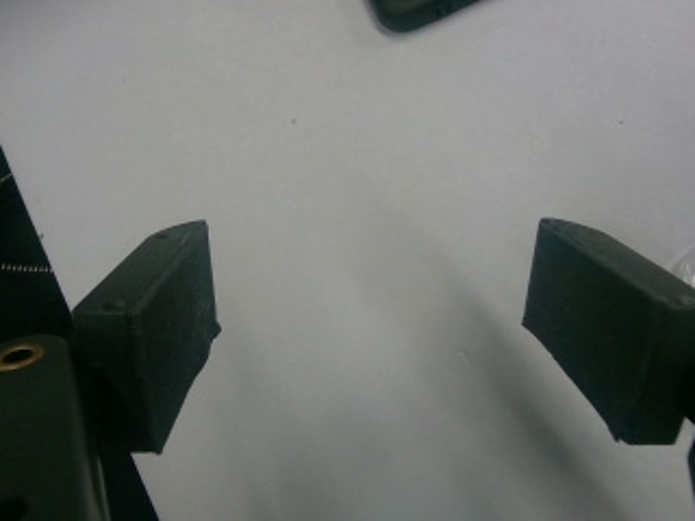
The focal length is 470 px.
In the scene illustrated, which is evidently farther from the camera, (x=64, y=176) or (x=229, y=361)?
(x=64, y=176)

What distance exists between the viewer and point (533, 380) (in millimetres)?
128

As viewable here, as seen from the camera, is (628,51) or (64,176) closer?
(628,51)

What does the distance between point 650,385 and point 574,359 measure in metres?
0.017

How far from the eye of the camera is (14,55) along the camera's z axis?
257mm

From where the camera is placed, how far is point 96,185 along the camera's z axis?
20.2 centimetres

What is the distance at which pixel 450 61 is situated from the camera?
0.173 meters

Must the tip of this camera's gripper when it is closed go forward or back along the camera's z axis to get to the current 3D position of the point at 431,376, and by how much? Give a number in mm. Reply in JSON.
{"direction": "forward", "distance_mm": 23}

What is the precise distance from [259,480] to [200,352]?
6.4cm

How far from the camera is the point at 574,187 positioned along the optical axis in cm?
14.3

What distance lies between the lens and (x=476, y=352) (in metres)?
0.134

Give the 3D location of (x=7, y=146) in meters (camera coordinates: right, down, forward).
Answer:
(-0.169, -0.057, 0.229)

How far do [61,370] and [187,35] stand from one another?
0.201m

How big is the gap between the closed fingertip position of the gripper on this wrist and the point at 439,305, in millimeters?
37

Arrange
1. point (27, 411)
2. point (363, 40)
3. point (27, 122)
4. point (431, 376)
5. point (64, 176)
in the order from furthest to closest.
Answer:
point (27, 122)
point (64, 176)
point (363, 40)
point (431, 376)
point (27, 411)

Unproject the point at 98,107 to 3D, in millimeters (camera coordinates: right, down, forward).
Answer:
(-118, -72, 220)

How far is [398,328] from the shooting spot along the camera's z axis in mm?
143

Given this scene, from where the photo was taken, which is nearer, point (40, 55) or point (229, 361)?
point (229, 361)

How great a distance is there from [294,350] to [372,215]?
5.1 cm

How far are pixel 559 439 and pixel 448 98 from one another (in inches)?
4.51

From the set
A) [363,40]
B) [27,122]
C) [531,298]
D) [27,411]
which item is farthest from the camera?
[27,122]

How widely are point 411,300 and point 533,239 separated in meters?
0.040

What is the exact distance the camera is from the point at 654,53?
152 millimetres

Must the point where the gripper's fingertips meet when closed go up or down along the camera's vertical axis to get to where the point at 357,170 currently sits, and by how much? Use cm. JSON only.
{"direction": "up", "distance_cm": 3.8}

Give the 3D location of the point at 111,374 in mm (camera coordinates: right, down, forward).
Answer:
(-35, 17, 69)

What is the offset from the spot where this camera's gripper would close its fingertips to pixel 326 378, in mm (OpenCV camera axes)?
(-13, 30, 31)

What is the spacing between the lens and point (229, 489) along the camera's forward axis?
140mm
